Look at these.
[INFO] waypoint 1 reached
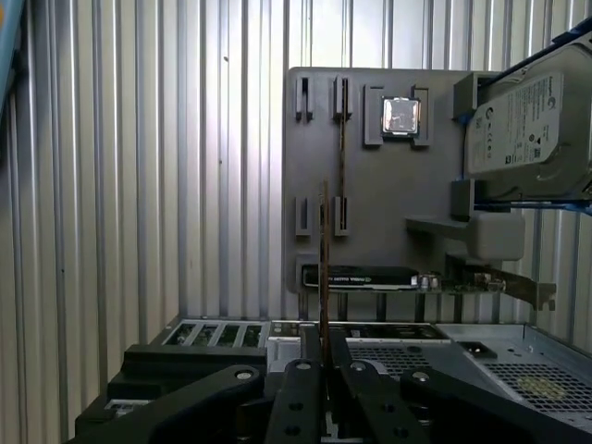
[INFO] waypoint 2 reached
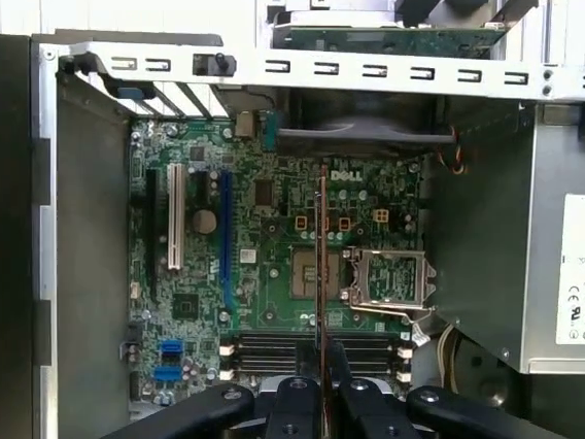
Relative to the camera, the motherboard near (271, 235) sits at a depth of 34.6 cm.
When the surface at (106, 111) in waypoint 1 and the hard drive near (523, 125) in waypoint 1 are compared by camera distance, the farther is the surface at (106, 111) in waypoint 1.
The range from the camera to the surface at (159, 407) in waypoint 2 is 35.2 cm.
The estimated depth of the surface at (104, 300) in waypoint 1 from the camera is 35.6 cm.
